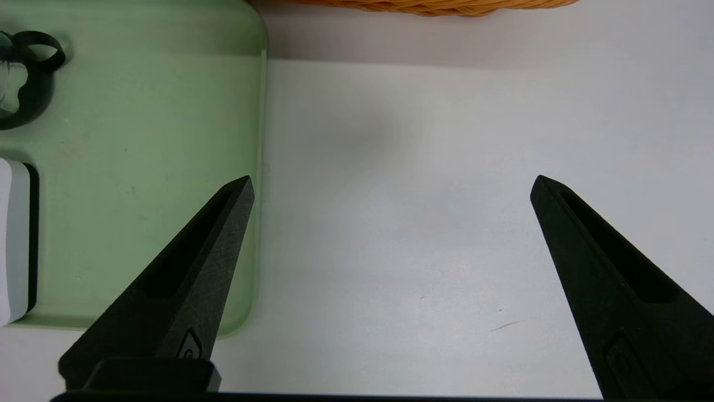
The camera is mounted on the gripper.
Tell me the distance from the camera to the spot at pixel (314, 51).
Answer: roughly 28.9cm
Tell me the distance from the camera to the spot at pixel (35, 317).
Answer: roughly 29.7cm
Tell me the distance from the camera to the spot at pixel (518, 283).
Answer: roughly 28.7cm
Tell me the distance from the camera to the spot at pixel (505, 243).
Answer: roughly 28.7cm
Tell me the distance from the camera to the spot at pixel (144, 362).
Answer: roughly 5.7cm
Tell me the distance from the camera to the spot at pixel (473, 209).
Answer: roughly 28.7cm
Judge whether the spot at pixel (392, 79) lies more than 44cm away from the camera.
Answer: no
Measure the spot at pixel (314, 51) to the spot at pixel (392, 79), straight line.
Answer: roughly 6.6cm
